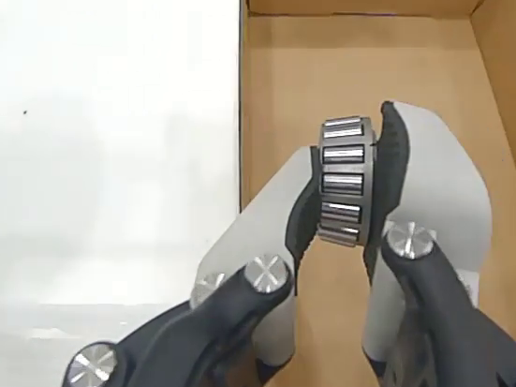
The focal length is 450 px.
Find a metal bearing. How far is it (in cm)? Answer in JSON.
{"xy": [347, 139], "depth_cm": 12.3}
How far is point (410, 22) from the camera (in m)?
0.389
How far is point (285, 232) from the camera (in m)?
0.097
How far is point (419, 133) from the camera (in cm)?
10.9
